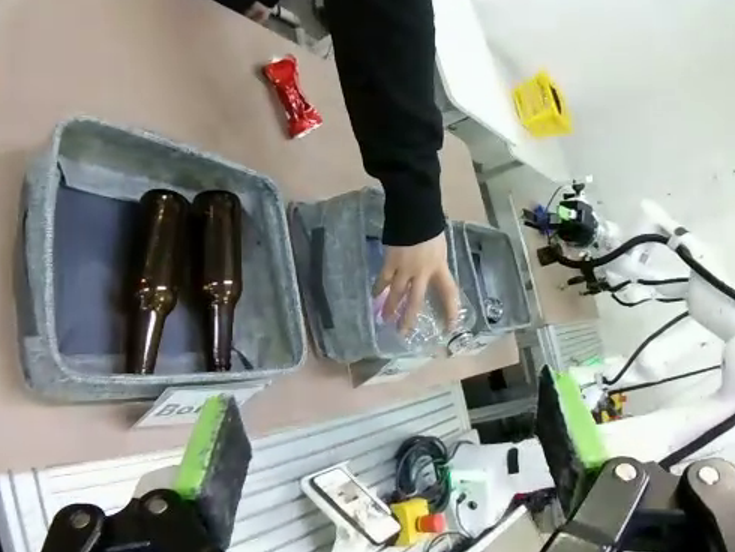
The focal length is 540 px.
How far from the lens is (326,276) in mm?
674

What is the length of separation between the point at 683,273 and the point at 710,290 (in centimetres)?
11.2

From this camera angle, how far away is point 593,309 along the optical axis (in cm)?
294.7

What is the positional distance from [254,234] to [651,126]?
3.503 meters

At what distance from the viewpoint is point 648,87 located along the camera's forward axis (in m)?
3.179

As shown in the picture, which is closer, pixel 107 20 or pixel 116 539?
pixel 116 539

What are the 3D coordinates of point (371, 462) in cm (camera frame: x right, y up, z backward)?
(0.7, -33.5, -94.0)

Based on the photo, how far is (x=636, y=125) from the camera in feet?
10.950

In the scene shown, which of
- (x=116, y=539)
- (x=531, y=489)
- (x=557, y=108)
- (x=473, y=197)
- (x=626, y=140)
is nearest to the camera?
(x=116, y=539)

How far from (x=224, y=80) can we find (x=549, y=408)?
26.58 inches

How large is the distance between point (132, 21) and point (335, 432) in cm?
69.5

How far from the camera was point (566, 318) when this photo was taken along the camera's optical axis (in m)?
2.412

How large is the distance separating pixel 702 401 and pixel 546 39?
214.4cm

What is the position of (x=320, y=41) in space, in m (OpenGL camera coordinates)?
(-0.240, 1.187, -2.579)

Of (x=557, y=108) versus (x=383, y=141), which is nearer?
(x=383, y=141)

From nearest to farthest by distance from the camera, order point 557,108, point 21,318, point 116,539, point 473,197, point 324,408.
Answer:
1. point 116,539
2. point 21,318
3. point 324,408
4. point 473,197
5. point 557,108

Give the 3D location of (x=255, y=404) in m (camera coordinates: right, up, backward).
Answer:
(-0.125, -0.144, -0.590)

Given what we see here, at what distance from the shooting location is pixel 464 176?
1.332 meters

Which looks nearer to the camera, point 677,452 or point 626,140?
point 677,452

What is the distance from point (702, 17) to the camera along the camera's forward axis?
7.594 ft

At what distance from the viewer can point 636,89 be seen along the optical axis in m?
3.196

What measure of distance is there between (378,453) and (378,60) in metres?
0.703

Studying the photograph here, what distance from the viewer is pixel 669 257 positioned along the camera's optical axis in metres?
1.054
